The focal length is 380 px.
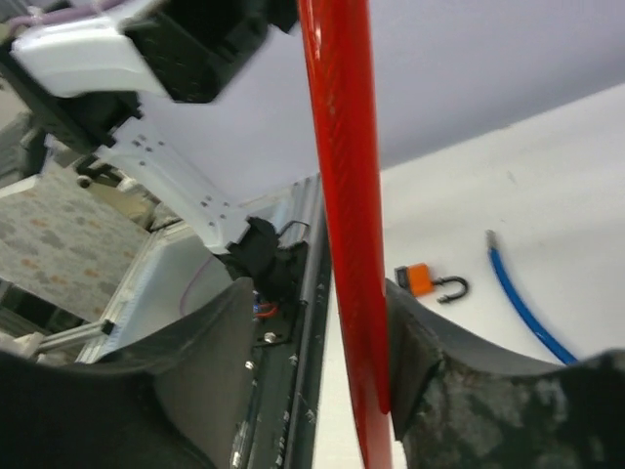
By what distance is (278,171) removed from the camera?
2.766 feet

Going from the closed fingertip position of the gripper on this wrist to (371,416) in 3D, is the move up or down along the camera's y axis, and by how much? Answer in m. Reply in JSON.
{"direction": "down", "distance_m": 0.036}

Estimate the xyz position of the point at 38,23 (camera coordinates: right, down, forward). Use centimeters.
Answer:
(-22.8, -17.7, 31.1)

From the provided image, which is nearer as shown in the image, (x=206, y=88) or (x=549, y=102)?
(x=206, y=88)

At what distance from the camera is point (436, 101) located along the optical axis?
0.683m

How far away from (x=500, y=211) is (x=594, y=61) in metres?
0.325

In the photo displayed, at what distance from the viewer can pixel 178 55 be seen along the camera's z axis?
0.228m

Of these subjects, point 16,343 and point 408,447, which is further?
point 16,343

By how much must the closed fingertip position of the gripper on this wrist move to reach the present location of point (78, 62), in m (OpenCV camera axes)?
(-0.194, -0.164, 0.161)

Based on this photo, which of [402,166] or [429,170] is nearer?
[429,170]

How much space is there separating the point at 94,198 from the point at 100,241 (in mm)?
279

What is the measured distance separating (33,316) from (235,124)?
2.108 metres

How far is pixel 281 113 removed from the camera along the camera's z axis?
2.426ft

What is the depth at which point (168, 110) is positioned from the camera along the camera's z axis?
0.764m

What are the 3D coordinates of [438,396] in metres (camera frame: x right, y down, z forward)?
(0.024, 0.031, 0.075)

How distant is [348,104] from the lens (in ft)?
0.259

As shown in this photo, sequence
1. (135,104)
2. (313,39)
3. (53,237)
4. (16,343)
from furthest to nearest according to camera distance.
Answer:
(53,237)
(16,343)
(135,104)
(313,39)

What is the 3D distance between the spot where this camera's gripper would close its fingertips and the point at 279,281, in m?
0.446

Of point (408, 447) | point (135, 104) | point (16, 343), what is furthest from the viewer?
point (16, 343)

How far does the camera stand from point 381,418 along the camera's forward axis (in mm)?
118

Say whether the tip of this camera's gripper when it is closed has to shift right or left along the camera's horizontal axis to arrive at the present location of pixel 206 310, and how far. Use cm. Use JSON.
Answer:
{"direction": "left", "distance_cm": 3.0}

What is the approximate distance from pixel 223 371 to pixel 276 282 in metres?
0.484

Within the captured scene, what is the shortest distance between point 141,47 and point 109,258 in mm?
2297

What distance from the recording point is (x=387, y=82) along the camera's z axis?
2.197 feet

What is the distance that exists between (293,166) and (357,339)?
74.7cm

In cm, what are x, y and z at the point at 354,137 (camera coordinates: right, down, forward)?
(0.8, -2.2, 8.2)

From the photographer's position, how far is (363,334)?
0.341 feet
